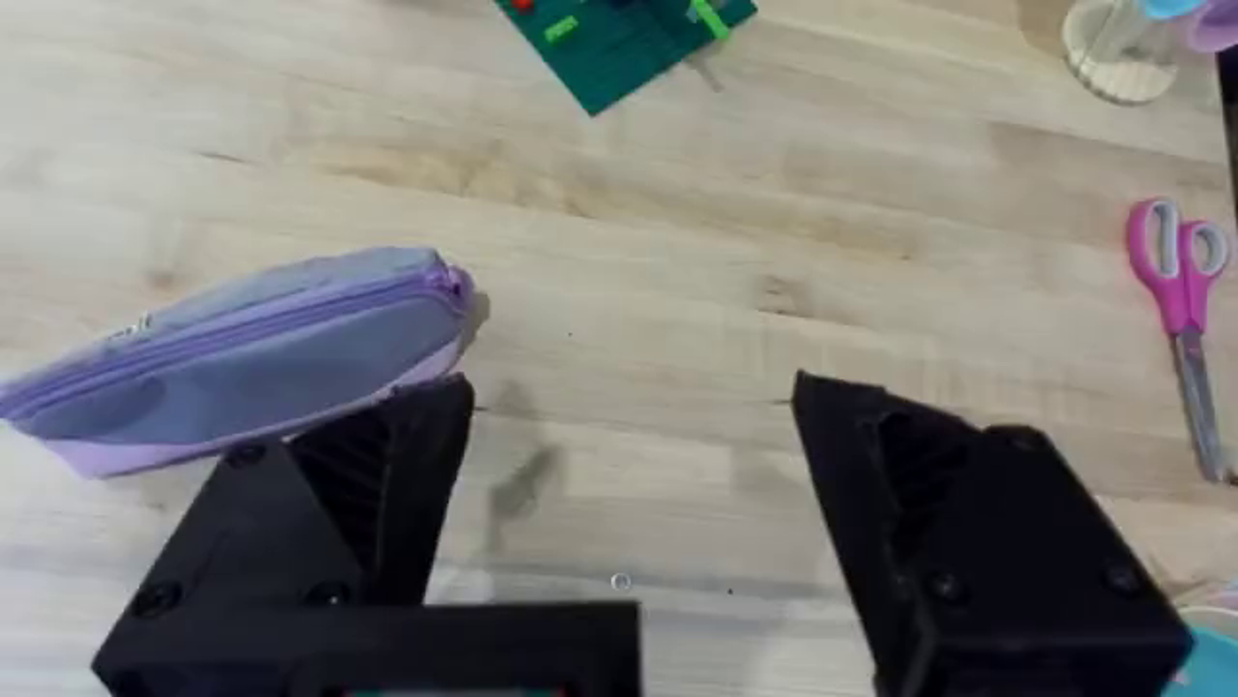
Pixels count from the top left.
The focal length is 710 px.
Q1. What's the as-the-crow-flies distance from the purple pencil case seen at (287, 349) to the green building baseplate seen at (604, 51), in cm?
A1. roughly 30.2 cm

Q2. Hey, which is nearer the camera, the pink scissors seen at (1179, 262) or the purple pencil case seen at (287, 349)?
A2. The purple pencil case, it seems.

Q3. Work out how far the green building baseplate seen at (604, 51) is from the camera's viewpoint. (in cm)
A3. 49.8 cm.

